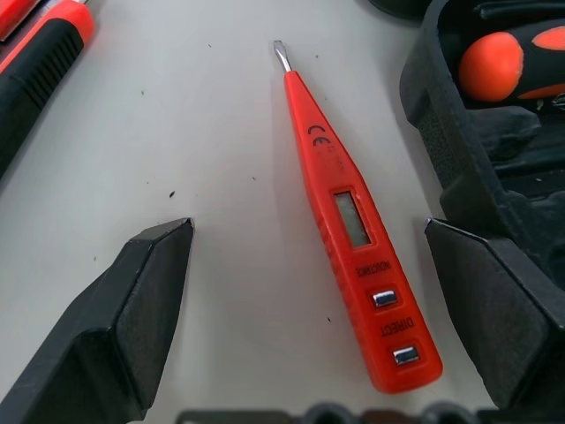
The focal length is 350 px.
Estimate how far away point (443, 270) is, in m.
0.09
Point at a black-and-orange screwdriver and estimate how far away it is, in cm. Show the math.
Location: (516, 64)
Edge pixels: (510, 29), (516, 100)
Span in the image = √((516 − 510)² + (100 − 29)²) = 71 px
Real span ≈ 2.3 cm
Depth = focal length × real span / span in the image = 350 × 2.3 / 71 = 11.3 cm
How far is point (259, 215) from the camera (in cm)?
10.6
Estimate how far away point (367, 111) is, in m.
0.12
